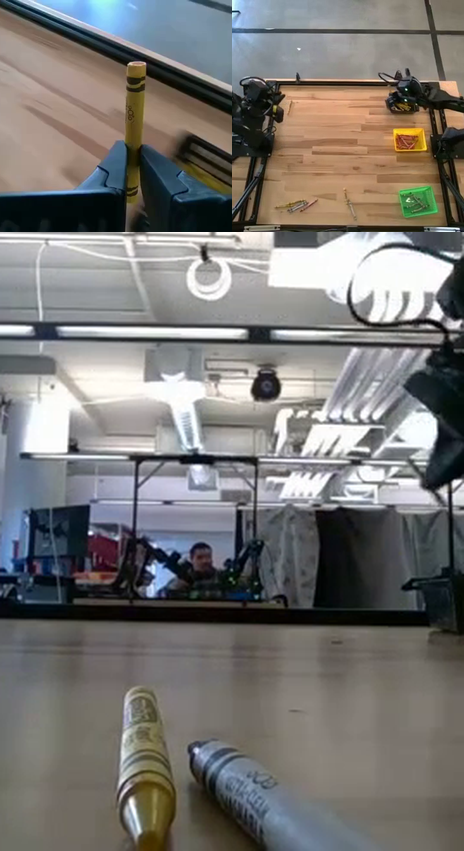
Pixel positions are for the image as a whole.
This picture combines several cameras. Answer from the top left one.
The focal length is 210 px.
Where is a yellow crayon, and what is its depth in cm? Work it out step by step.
Location: (134, 110)
Edges: (132, 203), (136, 61)
Span in pixels = √((136 − 132)² + (203 − 61)²) = 142 px
True span ≈ 7.0 cm
Distance from the camera = focal length × true span ÷ span in pixels = 210 × 7.0 ÷ 142 = 10.4 cm
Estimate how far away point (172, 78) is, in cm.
29.6
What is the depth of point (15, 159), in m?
0.280
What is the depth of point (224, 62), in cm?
132.3
